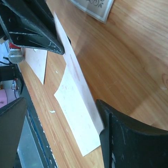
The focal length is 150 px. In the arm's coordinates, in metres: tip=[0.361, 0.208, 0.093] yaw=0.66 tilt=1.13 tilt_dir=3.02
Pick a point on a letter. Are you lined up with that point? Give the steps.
Letter: at (76, 108)
Going straight down, the gripper lands at: (114, 90)
Gap right in the picture: about -0.083 m
Gap up in the picture: about -0.050 m
Picture right, in the arm's axes = (cos(yaw), sin(yaw)) = (cos(0.66), sin(0.66)) = (0.790, 0.613)
Picture up, in the arm's axes = (-sin(yaw), cos(yaw)) = (-0.613, 0.790)
Move = gap right * picture right + gap up * picture up = -0.083 * (0.790, 0.613) + (-0.050) * (-0.613, 0.790) = (-0.035, -0.090) m
Target = tip + move = (0.361, 0.208) + (-0.035, -0.090) = (0.326, 0.118) m
Length of the move = sqrt((-0.035)^2 + (-0.090)^2) = 0.097 m
Lined up (within 0.02 m)? 0.097 >= 0.02, so no
